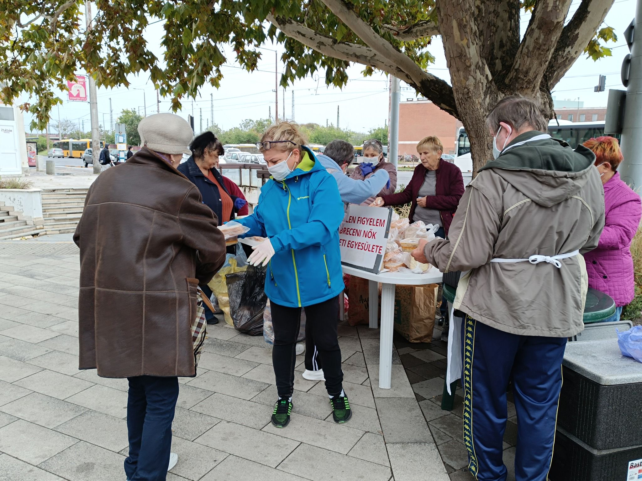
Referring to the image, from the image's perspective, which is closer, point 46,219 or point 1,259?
point 1,259

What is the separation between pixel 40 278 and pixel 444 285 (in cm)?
599

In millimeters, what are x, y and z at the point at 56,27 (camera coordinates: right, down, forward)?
(-3965, -3203, 7086)

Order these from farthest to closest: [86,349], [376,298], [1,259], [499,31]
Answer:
[1,259] → [376,298] → [499,31] → [86,349]

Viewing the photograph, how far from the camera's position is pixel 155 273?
78.0 inches

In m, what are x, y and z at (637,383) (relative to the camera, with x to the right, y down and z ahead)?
(1.40, 0.63, 2.09)

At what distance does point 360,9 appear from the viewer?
20.8 ft

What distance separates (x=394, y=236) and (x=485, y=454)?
1.82 m

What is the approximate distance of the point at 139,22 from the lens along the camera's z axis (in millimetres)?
5969

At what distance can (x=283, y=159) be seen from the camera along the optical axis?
2779 mm

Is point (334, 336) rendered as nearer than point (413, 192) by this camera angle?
Yes

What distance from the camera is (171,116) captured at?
2.12m

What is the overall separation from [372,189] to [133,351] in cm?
199

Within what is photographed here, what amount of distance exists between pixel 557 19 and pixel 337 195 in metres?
2.23

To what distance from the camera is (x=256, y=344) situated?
4.41m

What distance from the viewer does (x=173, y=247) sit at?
204 centimetres

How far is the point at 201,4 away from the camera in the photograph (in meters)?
5.00

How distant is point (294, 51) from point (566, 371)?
18.3 ft

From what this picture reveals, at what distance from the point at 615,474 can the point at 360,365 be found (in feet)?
6.62

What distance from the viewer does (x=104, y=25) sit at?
658 centimetres

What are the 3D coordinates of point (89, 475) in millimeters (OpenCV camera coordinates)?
(-1219, 1240, 2484)

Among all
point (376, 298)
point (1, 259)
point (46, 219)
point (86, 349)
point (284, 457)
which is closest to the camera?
point (86, 349)

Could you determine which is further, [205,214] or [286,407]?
[286,407]
